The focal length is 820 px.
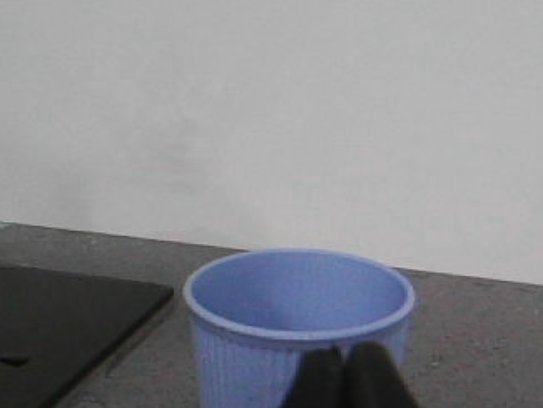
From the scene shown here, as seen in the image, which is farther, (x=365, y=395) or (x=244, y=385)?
(x=244, y=385)

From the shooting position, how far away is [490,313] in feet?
1.76

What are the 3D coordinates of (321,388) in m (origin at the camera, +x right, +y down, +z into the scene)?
(0.006, 0.021, 0.093)

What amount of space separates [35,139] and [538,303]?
410 millimetres

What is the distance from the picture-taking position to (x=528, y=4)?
21.03 inches

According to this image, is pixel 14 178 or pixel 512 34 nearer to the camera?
pixel 512 34

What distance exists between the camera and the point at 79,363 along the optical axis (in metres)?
0.46

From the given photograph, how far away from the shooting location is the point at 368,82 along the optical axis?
1.912ft

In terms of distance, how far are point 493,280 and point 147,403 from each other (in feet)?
0.93

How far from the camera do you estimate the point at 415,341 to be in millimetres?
499

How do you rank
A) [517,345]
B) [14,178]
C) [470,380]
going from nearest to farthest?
[470,380] < [517,345] < [14,178]

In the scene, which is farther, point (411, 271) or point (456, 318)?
point (411, 271)

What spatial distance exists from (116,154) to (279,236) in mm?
145

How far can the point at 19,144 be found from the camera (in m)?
0.68

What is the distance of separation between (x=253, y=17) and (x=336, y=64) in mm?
70

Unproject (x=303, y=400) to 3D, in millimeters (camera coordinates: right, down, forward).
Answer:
(4, 21, 90)

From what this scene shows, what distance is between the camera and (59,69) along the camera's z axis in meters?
0.65

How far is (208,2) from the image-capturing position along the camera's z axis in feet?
1.97

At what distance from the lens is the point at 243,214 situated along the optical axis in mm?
643

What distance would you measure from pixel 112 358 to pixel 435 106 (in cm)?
27.5

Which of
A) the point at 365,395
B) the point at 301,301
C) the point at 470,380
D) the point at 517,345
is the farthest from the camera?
the point at 517,345

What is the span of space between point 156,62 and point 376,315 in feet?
1.21

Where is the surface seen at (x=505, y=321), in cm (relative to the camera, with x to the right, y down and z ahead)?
(15.3, 7.7, 52.6)
